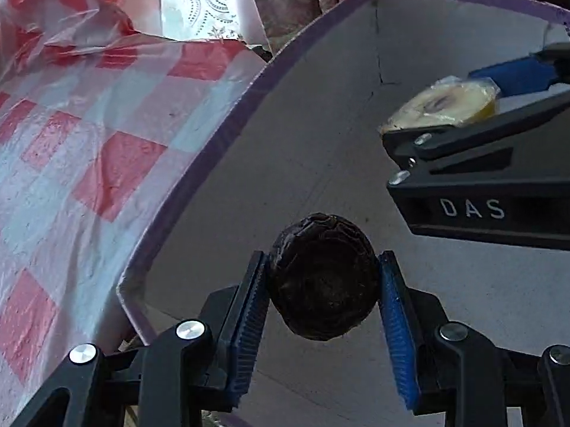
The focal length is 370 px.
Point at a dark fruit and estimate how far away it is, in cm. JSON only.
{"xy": [324, 278], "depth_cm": 10.6}
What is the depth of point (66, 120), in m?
0.24
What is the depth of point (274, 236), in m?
0.27
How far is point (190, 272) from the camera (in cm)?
18.6
